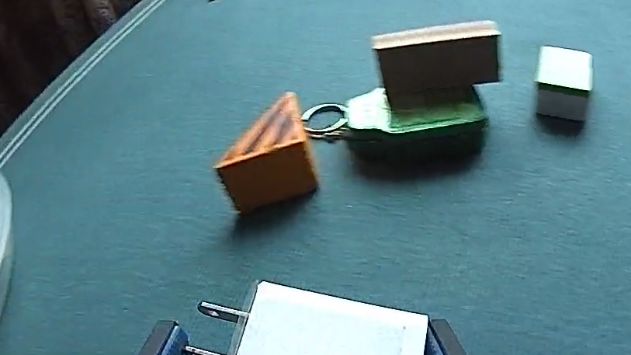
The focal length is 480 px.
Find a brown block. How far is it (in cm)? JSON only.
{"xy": [270, 165], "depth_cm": 20.8}
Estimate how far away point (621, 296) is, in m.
0.15
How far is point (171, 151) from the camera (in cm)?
27.7
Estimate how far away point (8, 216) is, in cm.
22.4
